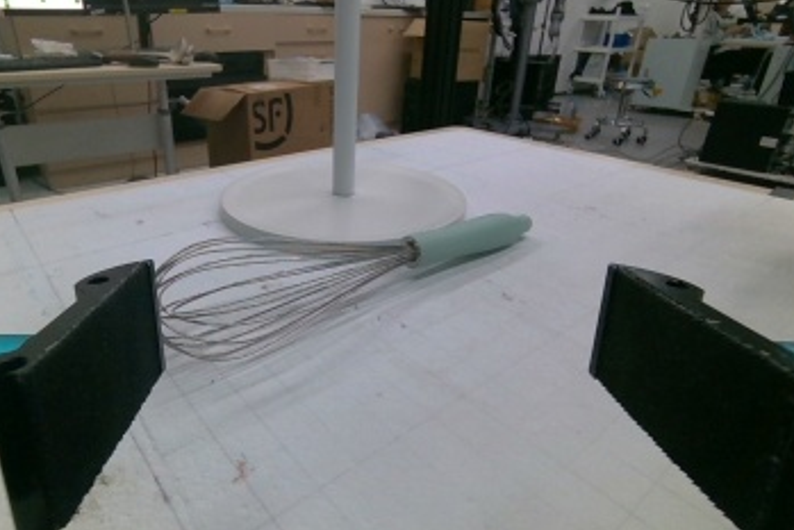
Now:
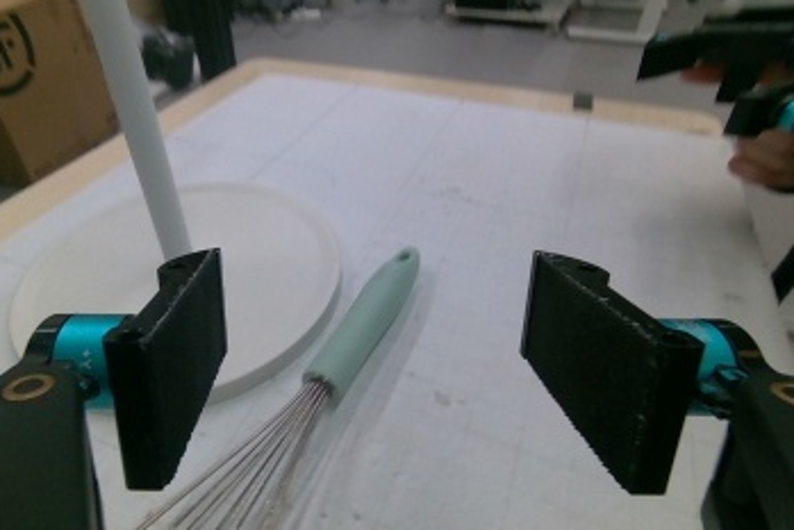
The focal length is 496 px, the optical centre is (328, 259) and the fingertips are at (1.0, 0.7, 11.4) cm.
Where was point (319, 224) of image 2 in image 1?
[457, 196]
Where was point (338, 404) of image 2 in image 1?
[419, 278]
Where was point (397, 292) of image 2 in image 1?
[499, 229]
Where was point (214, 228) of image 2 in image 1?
[375, 186]
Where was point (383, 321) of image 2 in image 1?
[482, 241]
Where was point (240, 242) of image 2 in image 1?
[390, 194]
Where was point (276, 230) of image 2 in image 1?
[421, 194]
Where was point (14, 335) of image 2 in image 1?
[224, 203]
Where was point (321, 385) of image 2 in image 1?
[412, 249]
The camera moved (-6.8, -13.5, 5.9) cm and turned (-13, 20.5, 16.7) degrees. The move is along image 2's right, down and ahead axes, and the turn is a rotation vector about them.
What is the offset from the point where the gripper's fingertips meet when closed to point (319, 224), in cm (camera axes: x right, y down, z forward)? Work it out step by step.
In image 1: (457, 196)
Lens distortion: small
Without the rotation = (457, 196) rotated by (13, -20.5, -16.7) degrees = (239, 69)
Shift in y = 69 - 224 = -155 px
Pixels from centre = 69 - 259 = -190 px
Depth = (focal length * move down - pixels from centre * move ahead) / shift = (496 * (-13.5) - (-190) * 5.9) / (-155) = (-6696 - (-1121)) / (-155) = -5575 / (-155) = 36.0 cm
Right of the camera = (x - centre x) * depth / focal length = (319 - 328) * 36.0 / 496 = -0.7 cm
Down from the camera = (y - centre y) * depth / focal length = (224 - 259) * 36.0 / 496 = -2.5 cm
From the fingertips = (right, down, depth) - fingertips = (-0.7, -2.5, 36.0) - (1.0, 0.7, 11.4) = (-1.7, -3.2, 24.6) cm
Is that point where the fingertips would close? no
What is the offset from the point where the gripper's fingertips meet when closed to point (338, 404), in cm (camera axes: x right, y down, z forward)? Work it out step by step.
In image 1: (419, 278)
Lens distortion: small
Without the rotation = (419, 278) rotated by (13, -20.5, -16.7) degrees = (226, 163)
Shift in y = 163 - 404 = -241 px
Pixels from centre = 163 - 259 = -96 px
Depth = (focal length * move down - pixels from centre * move ahead) / shift = (496 * (-13.5) - (-96) * 5.9) / (-241) = (-6696 - (-566.4)) / (-241) = -6129.6 / (-241) = 25.4 cm
Right of the camera = (x - centre x) * depth / focal length = (338 - 328) * 25.4 / 496 = 0.5 cm
Down from the camera = (y - centre y) * depth / focal length = (404 - 259) * 25.4 / 496 = 7.4 cm
From the fingertips = (right, down, depth) - fingertips = (0.5, 7.4, 25.4) - (1.0, 0.7, 11.4) = (-0.5, 6.7, 14.0) cm
Is that point where the fingertips would close? no
